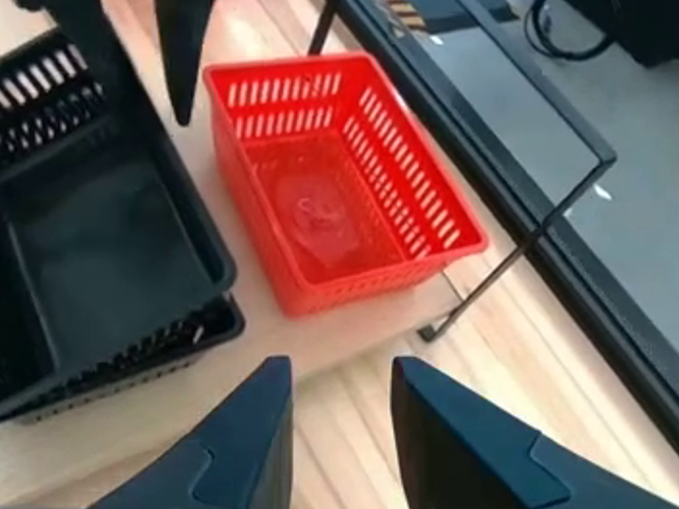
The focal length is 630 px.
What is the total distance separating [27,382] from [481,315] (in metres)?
0.294

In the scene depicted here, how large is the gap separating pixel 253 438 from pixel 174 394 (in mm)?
246

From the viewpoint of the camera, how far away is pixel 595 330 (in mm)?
456

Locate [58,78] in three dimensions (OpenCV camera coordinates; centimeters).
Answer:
(-13.9, -8.7, 30.1)

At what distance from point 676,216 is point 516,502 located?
211.8cm

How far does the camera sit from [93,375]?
24.2 centimetres

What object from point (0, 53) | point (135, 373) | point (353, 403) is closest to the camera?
point (135, 373)

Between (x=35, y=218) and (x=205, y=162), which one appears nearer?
(x=35, y=218)

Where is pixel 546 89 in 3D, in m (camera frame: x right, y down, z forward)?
(0.093, -0.075, 0.294)

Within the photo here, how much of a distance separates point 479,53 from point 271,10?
5.521 feet

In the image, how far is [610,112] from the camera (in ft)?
6.966

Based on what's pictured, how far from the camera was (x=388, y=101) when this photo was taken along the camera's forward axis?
1.275 feet

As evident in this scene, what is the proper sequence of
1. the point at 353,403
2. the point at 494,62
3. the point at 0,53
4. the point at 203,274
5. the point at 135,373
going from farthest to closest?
the point at 494,62, the point at 0,53, the point at 353,403, the point at 203,274, the point at 135,373

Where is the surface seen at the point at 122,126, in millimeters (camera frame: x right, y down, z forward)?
(-118, -69, 332)

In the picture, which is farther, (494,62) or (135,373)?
(494,62)

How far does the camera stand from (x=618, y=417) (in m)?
0.428

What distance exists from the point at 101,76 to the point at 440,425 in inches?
9.51

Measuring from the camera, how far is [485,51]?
2.125m

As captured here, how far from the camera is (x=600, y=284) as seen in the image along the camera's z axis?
0.468 m

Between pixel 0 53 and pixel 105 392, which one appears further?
pixel 0 53

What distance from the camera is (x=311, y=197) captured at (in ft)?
1.337

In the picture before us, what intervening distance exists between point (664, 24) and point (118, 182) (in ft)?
7.687

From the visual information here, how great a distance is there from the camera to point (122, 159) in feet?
1.119
